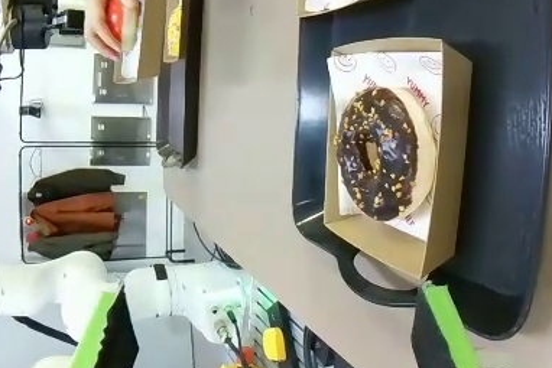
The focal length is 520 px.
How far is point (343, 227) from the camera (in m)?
0.41
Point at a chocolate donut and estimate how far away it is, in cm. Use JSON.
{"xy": [386, 150], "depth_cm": 33.8}
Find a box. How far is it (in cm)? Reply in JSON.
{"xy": [402, 251], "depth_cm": 35.0}
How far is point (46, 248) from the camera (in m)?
4.04
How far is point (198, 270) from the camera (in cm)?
111.7
